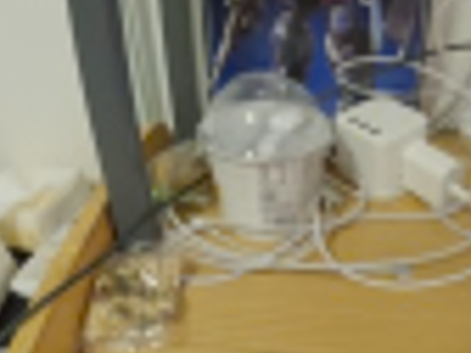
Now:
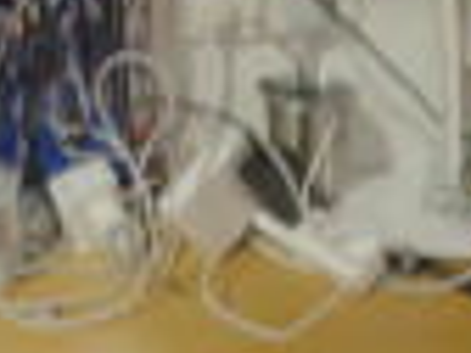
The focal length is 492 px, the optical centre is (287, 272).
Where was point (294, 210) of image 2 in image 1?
out of view
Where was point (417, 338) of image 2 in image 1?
out of view
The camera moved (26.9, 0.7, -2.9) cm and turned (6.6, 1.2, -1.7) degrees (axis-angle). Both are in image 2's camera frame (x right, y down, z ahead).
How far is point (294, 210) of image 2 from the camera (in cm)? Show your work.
Same point in image 1: out of view, so can't triangulate
Estimated depth ≈ 41.1 cm
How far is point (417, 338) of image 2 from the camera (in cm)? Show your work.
Same point in image 1: out of view, so can't triangulate
Estimated depth ≈ 36.2 cm
